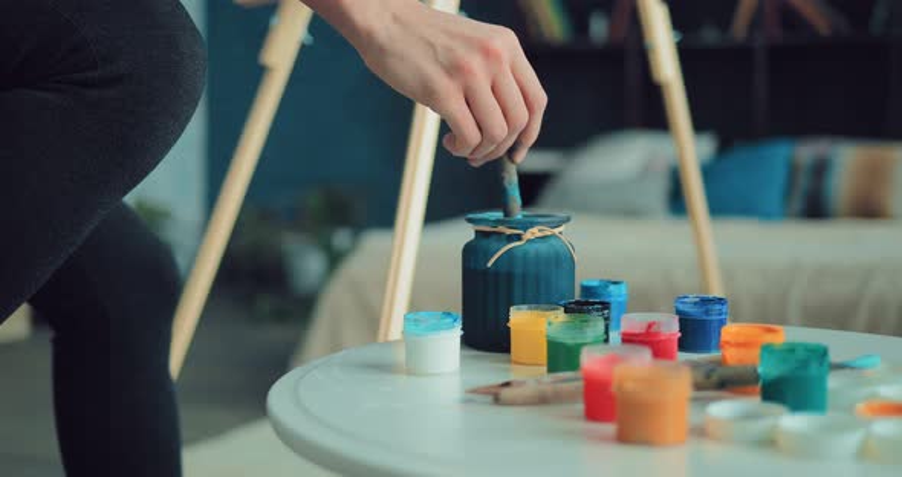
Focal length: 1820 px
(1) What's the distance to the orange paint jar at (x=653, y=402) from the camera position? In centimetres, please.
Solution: 85.3
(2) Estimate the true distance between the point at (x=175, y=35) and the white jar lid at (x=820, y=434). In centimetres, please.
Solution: 37.5
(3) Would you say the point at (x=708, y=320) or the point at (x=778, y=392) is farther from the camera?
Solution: point at (x=708, y=320)
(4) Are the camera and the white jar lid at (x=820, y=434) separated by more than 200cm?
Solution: No
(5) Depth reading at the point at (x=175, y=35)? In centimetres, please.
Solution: 91.9
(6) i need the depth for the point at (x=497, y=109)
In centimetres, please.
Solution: 93.0
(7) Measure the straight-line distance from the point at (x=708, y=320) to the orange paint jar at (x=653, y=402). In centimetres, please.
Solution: 22.8
